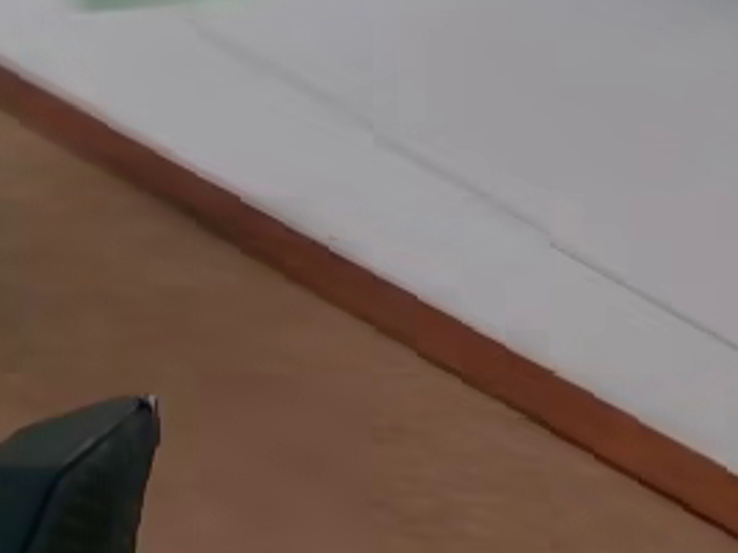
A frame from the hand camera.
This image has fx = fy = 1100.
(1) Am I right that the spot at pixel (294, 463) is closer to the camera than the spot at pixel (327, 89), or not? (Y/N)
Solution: Y
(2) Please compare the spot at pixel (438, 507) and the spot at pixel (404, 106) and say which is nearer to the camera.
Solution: spot at pixel (438, 507)
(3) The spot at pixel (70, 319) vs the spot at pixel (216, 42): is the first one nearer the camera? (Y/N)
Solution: Y
